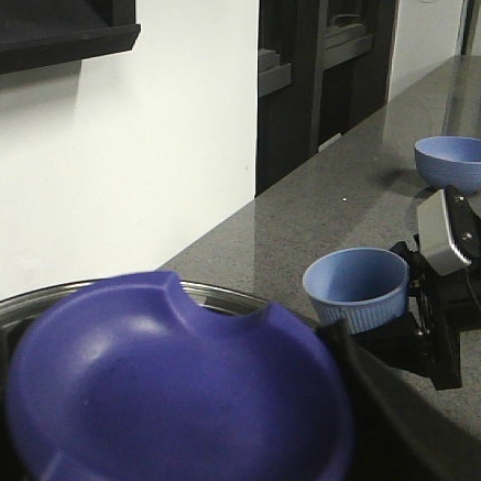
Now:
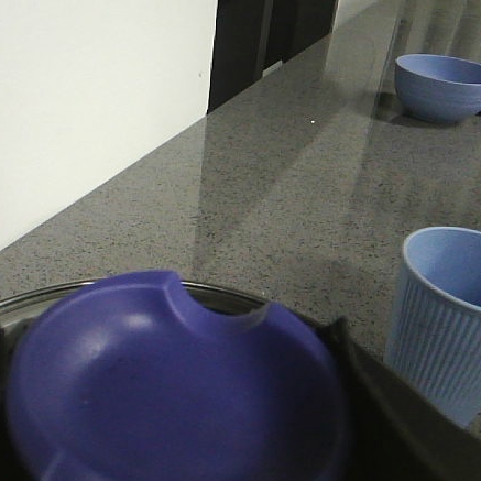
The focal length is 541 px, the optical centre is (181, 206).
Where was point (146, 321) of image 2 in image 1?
moved
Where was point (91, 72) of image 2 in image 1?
[160, 179]
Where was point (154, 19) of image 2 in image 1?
[205, 135]
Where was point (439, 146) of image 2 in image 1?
hidden
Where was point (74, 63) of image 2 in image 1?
[148, 175]
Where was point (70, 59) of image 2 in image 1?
[145, 173]
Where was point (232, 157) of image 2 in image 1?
[273, 233]
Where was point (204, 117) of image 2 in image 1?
[252, 200]
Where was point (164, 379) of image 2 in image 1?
moved
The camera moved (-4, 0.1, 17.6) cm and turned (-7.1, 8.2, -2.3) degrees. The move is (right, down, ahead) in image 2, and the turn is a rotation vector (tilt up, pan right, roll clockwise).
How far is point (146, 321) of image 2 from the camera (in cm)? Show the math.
In image 1: it moved, so can't triangulate
Estimated depth ~ 9.9 cm
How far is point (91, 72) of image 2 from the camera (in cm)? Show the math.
In image 1: (160, 179)
Lens distortion: small
With the camera's turn undone = (160, 179) rotated by (7.1, -8.2, 2.3) degrees = (83, 108)
Disparity in y = 108 - 72 = 36 px
Pixels from centre = 108 - 206 = -98 px
Depth = (focal length * move down - pixels from centre * move ahead) / disparity = (541 * 0.1 - (-98) * 17.6) / 36 = (54.1 - (-1724.8)) / 36 = 1778.9 / 36 = 49.4 cm
